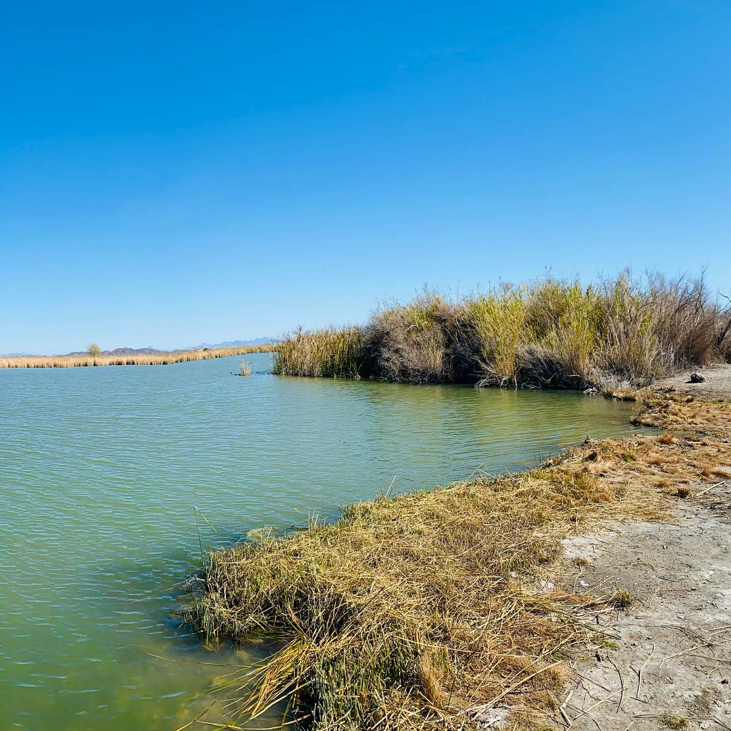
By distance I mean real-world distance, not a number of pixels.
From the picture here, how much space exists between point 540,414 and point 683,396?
3.70 metres

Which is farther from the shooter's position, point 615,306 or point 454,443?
point 615,306

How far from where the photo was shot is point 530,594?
375 centimetres

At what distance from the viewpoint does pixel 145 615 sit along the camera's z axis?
4193 millimetres

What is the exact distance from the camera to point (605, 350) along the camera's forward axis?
1847cm

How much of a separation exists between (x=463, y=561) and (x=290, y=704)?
1.87m

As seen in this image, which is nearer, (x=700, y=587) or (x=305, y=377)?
(x=700, y=587)

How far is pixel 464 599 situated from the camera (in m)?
3.68

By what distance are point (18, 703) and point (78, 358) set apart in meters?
56.0

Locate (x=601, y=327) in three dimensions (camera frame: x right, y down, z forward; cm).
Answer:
(838, -134, 1949)

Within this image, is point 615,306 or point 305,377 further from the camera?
point 305,377

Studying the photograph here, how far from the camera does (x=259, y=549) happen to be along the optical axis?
4.75 meters

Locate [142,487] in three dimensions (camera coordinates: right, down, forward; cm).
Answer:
(-317, 173, 771)

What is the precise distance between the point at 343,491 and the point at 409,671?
445 centimetres

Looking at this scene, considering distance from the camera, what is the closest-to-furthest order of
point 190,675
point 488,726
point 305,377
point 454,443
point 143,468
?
point 488,726
point 190,675
point 143,468
point 454,443
point 305,377

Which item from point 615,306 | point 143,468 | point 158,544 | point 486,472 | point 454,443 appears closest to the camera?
point 158,544

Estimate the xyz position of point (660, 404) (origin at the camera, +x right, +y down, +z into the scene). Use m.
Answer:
(6.96, 0.94, 12.93)

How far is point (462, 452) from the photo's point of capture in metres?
9.55

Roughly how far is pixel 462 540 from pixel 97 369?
44.6m

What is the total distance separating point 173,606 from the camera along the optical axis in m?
4.30

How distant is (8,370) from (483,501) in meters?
53.2

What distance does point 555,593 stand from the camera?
3789 millimetres

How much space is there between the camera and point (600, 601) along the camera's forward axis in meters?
3.67
